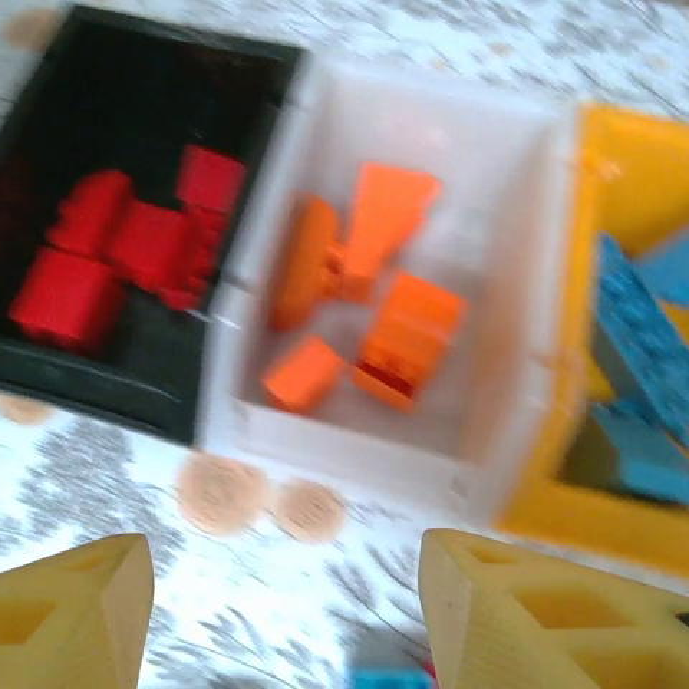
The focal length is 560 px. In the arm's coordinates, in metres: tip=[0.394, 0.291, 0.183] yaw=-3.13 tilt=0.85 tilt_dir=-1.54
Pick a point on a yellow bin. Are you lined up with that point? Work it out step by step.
Yellow bin: at (653, 172)
Where the gripper would land if lowered vertically: (291, 578)
Offset right in the picture ≈ 0.164 m
Offset up in the picture ≈ 0.161 m
Picture right, in the arm's axes = (cos(yaw), sin(yaw)) = (cos(-3.13), sin(-3.13)) = (-1.000, -0.012)
Picture up, in the arm's axes = (-sin(yaw), cos(yaw)) = (0.012, -1.000)
Move = offset right * picture right + offset up * picture up = 0.164 * (-1.000, -0.012) + 0.161 * (0.012, -1.000) = (-0.162, -0.163) m
Target = tip + move = (0.394, 0.291) + (-0.162, -0.163) = (0.232, 0.128) m
Length of the move = sqrt((-0.162)^2 + (-0.163)^2) = 0.230 m
Lined up (within 0.02 m)? 0.230 >= 0.02, so no
